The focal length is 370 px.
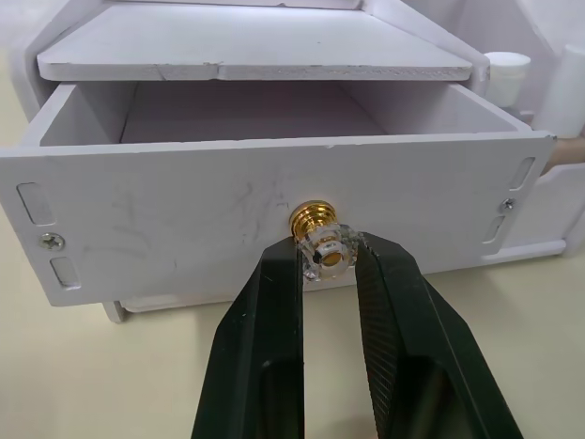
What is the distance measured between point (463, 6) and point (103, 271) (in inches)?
13.01

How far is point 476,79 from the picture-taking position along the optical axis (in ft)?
0.474

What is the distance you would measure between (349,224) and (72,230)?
0.070 meters

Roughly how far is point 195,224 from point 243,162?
0.070 ft

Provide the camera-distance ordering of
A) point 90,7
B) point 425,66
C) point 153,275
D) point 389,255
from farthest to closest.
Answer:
point 90,7 → point 425,66 → point 153,275 → point 389,255

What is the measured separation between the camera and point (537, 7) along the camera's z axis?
0.784 feet

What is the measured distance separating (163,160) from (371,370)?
63 millimetres

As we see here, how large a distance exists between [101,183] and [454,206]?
94mm

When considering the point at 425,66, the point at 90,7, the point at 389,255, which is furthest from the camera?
the point at 90,7

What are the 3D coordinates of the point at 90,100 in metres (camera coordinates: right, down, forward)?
(-0.071, -0.042, 0.127)

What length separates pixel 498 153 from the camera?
3.96 inches

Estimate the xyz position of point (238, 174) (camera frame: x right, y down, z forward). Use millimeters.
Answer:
(-13, -11, 87)

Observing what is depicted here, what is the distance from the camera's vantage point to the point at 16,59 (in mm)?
107

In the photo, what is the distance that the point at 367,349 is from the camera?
79mm

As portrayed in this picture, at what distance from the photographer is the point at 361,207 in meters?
0.100

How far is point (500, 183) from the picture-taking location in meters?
0.108

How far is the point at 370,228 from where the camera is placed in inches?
4.15

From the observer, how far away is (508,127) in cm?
11.3

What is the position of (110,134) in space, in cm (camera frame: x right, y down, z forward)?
(-7.5, -3.5, 14.9)

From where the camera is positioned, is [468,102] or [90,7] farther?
[90,7]

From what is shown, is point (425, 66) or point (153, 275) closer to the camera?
point (153, 275)

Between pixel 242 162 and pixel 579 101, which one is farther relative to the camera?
pixel 579 101

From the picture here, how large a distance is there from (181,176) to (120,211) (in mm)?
18
